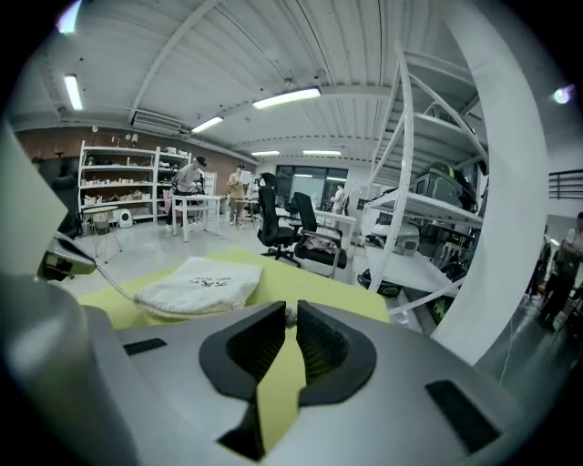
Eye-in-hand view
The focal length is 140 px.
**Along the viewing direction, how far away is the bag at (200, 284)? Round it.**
approximately 29 centimeters

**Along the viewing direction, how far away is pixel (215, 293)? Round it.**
approximately 27 centimeters

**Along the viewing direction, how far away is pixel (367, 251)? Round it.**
approximately 100 centimeters

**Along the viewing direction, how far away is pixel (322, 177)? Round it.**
approximately 475 centimeters

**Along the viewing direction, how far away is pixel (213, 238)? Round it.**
approximately 247 centimeters

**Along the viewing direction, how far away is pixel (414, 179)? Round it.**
approximately 127 centimeters

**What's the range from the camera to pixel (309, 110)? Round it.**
approximately 235 centimeters

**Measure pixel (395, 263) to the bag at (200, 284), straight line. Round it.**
approximately 104 centimeters

